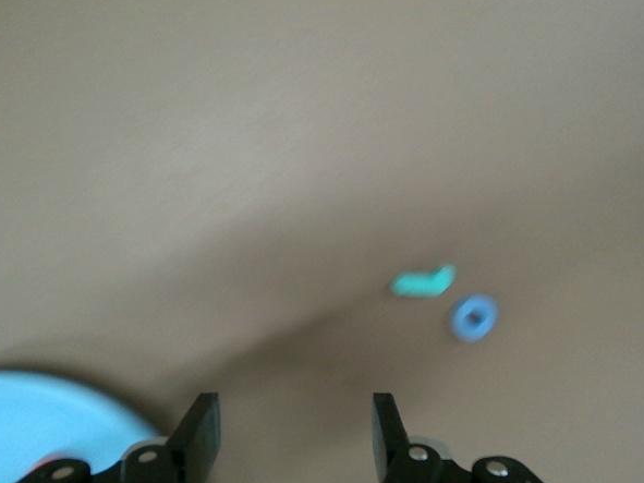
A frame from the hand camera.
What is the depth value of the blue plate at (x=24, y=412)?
22.4 cm
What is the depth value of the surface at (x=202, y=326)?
23.9 cm
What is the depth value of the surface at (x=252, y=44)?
23.0 cm
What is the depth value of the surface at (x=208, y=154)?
23.2 cm
